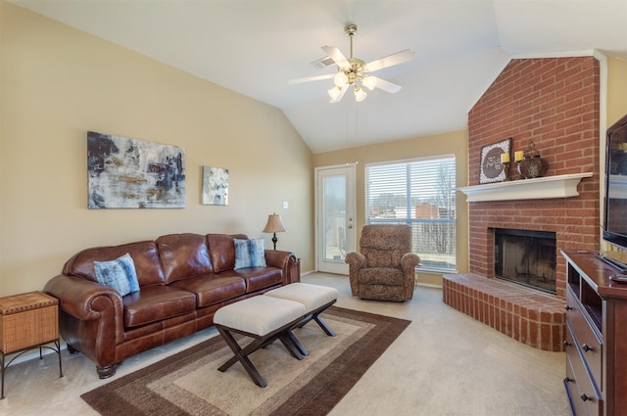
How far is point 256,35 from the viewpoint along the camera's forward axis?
2930 mm

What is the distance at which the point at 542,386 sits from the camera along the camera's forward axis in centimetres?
203

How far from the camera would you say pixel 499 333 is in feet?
9.43

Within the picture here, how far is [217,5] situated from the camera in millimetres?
2494

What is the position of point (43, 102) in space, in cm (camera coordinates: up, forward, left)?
(93, 262, 237)

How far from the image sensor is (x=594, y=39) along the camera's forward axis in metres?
2.43

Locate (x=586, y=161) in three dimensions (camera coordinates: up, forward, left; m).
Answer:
(0.42, 2.64, -2.41)

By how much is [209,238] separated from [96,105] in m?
1.81

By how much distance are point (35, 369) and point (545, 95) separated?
5140 mm

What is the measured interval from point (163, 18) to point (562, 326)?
173 inches

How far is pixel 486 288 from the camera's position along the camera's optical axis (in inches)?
130

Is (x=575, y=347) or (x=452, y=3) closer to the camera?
(x=575, y=347)

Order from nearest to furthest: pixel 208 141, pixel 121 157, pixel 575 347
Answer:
1. pixel 575 347
2. pixel 121 157
3. pixel 208 141

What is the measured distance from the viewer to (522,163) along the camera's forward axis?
10.1 ft

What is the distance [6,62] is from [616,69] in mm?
5018

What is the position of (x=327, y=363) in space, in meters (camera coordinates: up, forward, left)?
(-1.23, 2.35, -0.11)

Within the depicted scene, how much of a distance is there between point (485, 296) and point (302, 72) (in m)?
3.30

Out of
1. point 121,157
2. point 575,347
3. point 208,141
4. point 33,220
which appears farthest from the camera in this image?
point 208,141

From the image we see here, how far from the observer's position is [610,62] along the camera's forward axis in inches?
99.7

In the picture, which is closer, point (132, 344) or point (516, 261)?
point (132, 344)

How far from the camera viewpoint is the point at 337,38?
298 centimetres

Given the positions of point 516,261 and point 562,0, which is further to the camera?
point 516,261

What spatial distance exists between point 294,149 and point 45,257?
3.84 m
